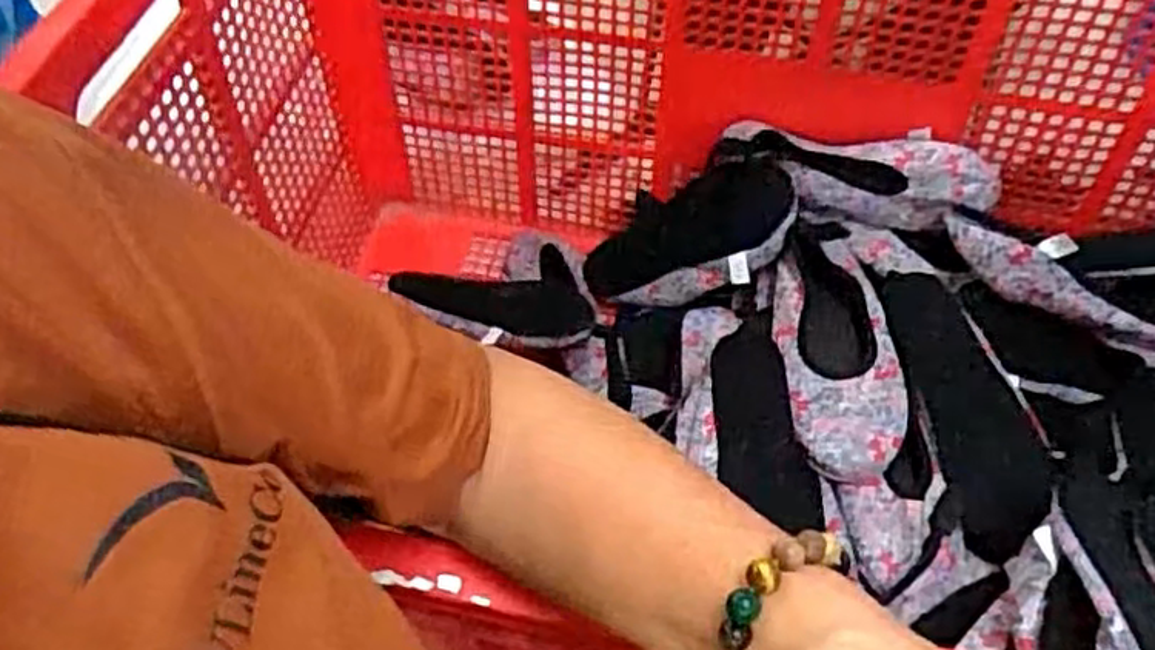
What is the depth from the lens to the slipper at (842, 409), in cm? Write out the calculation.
Opposite edges: (814, 239), (872, 485)
Real size across the line of sight ≈ 23.0 cm
Size in pixels = sqrt((872 - 814)^2 + (485 - 239)^2) = 253 px
Focal length ≈ 1010 px
Distance = focal length * real size / size in pixels = 1010 * 23.0 / 253 = 91.8 cm
